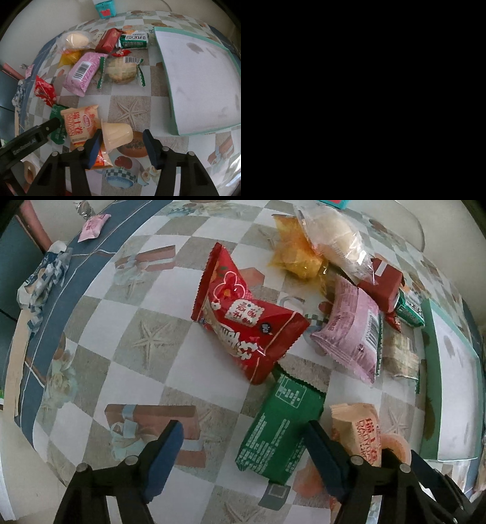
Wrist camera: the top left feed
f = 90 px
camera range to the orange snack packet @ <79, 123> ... 4.6 inches.
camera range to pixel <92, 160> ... 2.7 inches.
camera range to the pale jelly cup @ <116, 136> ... 4.0 inches.
